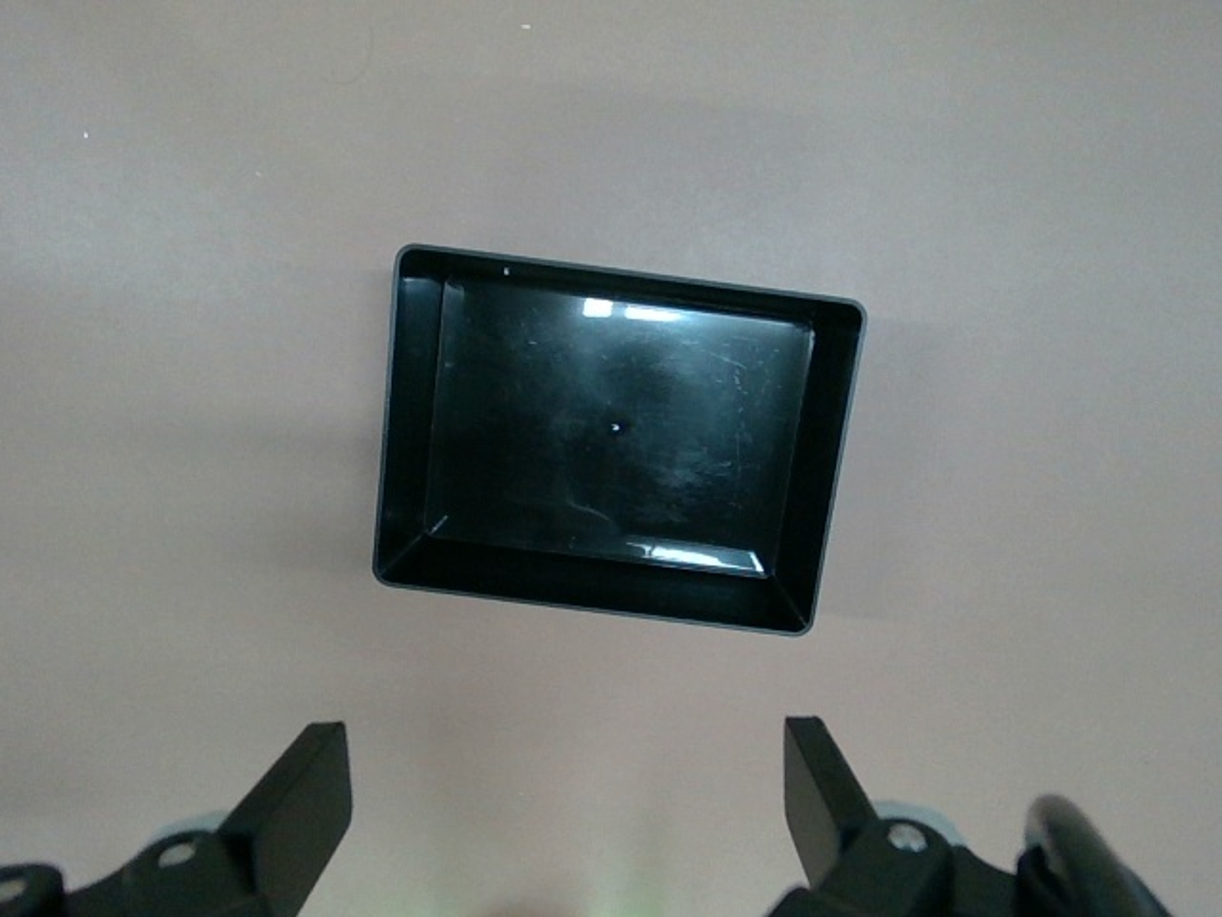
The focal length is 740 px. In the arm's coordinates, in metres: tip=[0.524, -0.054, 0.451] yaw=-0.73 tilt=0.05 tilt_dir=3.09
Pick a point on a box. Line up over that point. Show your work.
Box: at (411, 423)
Where the gripper would land: (620, 450)
Offset right in the picture: about -0.157 m
Offset up in the picture: about 0.030 m
Picture right, in the arm's axes = (cos(yaw), sin(yaw)) = (cos(-0.73), sin(-0.73)) = (0.745, -0.667)
Picture up, in the arm's axes = (-sin(yaw), cos(yaw)) = (0.667, 0.745)
Move = offset right * picture right + offset up * picture up = -0.157 * (0.745, -0.667) + 0.030 * (0.667, 0.745) = (-0.097, 0.127) m
Goal = tip + move = (0.524, -0.054) + (-0.097, 0.127) = (0.427, 0.073) m
Length of the move = sqrt((-0.097)^2 + 0.127^2) = 0.160 m
Already lined up (within 0.02 m)? 0.160 >= 0.02, so no
